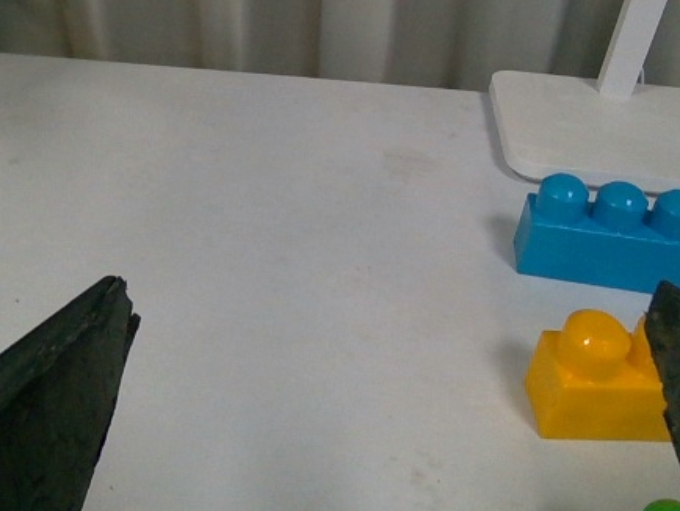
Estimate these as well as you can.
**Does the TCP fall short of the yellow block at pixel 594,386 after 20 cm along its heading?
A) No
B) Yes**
A) No

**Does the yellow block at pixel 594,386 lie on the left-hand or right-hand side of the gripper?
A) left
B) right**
B) right

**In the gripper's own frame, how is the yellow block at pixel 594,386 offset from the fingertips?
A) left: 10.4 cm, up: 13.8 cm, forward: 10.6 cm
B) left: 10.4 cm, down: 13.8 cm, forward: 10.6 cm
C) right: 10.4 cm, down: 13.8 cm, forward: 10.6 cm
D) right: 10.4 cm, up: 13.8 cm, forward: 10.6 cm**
C) right: 10.4 cm, down: 13.8 cm, forward: 10.6 cm

